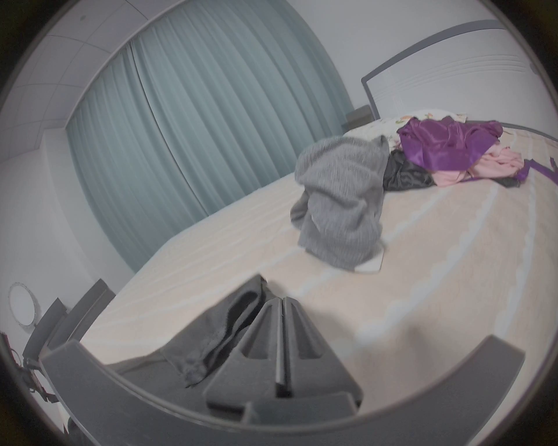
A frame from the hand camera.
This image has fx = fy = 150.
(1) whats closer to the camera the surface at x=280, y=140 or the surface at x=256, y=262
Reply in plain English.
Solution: Between the surface at x=280, y=140 and the surface at x=256, y=262, the one that comes first in depth is the surface at x=256, y=262.
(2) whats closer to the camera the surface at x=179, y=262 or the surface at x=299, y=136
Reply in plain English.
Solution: Between the surface at x=179, y=262 and the surface at x=299, y=136, the one that comes first in depth is the surface at x=179, y=262.
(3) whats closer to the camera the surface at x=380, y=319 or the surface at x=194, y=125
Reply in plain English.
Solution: Between the surface at x=380, y=319 and the surface at x=194, y=125, the one that comes first in depth is the surface at x=380, y=319.
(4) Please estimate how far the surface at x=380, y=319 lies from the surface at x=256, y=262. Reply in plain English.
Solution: Measured point to point, the surface at x=380, y=319 and the surface at x=256, y=262 are 19.2 centimeters apart.
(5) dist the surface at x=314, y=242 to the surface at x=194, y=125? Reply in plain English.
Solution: The estimated distance from the surface at x=194, y=125 to the surface at x=314, y=242 is 146.8 centimeters.
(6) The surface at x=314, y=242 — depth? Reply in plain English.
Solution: The camera sees the surface at x=314, y=242 at a depth of 17.3 centimeters.
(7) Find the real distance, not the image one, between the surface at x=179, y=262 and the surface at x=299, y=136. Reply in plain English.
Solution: Going straight from the surface at x=179, y=262 to the surface at x=299, y=136 covers 126.7 centimeters.
